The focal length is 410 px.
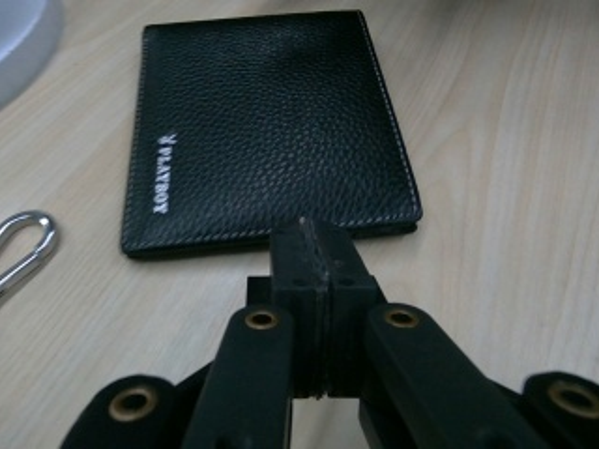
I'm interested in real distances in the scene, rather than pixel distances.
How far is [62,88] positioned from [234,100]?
8.6 cm

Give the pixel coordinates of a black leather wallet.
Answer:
(270, 120)

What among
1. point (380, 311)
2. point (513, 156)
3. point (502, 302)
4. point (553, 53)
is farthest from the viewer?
point (553, 53)

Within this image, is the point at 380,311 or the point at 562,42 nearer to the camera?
the point at 380,311

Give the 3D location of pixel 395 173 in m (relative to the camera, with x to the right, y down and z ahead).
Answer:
(0.033, -0.018, 0.143)

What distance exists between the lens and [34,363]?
0.376ft

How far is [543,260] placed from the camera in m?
0.14

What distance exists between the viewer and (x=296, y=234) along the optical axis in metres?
0.10

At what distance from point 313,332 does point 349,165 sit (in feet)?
0.27

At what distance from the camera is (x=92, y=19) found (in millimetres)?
207

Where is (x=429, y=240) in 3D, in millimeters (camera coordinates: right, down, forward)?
(44, 5, 141)

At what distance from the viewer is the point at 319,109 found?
0.16 meters

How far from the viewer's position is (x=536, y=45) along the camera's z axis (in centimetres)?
20.0

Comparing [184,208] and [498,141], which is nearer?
[184,208]

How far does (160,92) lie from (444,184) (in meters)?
0.12

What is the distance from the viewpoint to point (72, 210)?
0.471 feet

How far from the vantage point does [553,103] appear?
17.8 cm

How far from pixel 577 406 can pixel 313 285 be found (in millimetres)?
41
